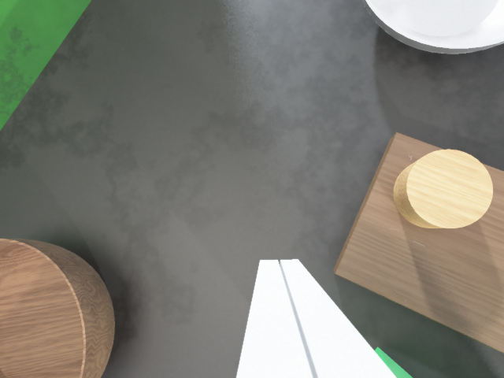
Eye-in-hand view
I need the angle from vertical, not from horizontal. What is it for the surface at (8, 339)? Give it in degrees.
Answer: 90 deg
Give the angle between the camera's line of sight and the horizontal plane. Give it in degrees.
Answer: 78 deg
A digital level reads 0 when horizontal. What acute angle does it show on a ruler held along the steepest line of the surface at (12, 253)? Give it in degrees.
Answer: 69 deg
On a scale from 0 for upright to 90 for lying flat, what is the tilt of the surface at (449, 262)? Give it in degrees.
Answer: 90 deg
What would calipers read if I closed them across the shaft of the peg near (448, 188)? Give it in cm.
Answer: 4.1 cm
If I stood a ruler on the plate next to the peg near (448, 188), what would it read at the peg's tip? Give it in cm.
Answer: 2.9 cm
